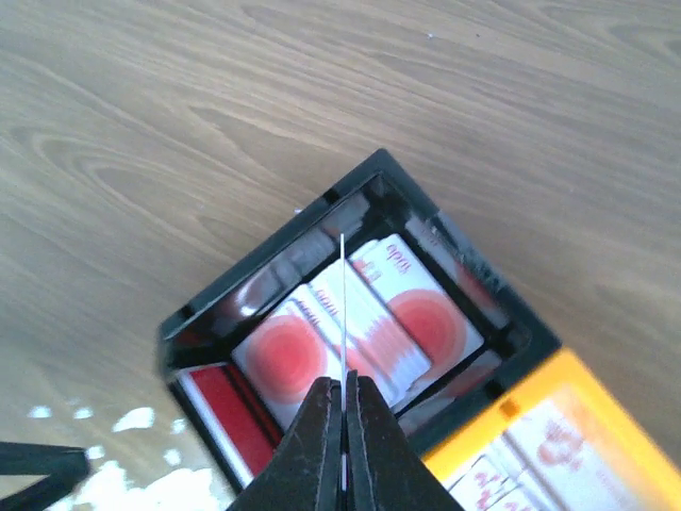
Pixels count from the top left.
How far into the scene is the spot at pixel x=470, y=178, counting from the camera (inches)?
10.6 in.
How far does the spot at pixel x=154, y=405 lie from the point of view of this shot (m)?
0.275 m.
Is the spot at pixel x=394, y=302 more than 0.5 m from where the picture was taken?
No.
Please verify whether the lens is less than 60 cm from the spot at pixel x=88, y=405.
Yes.
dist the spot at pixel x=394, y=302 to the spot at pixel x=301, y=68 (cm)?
18.5 cm.
